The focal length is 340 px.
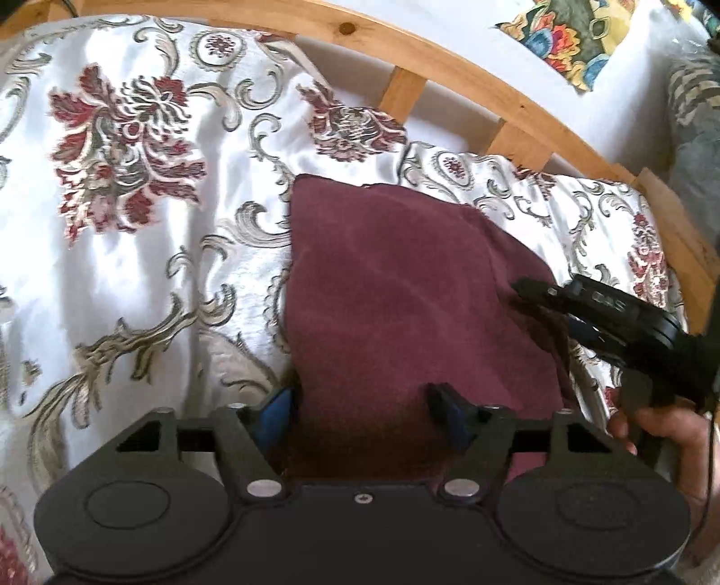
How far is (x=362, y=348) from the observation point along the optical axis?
161mm

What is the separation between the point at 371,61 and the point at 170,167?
12.68 inches

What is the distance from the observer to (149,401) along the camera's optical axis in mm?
134

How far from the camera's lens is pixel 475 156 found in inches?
17.64

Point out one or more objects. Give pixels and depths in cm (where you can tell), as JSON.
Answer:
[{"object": "bed", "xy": [135, 270], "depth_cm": 15.0}, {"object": "cloth", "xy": [405, 293]}]

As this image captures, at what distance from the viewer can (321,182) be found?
0.265 meters

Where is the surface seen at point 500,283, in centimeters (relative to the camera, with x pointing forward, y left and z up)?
(23.5, -10.0, 2.1)

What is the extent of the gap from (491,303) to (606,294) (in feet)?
0.267

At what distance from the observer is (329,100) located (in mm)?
363

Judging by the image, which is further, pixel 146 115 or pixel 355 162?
pixel 355 162

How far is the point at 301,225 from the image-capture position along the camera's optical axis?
0.230 meters

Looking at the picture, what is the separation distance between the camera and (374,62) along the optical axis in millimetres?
368

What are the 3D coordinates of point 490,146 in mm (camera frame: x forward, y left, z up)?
(463, -200, 261)

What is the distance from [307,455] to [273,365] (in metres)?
0.071

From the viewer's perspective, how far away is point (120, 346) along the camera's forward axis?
13.5cm

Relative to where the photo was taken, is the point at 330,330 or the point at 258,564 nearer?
the point at 258,564

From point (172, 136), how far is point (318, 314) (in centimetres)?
19.9

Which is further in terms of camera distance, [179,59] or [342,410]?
[179,59]
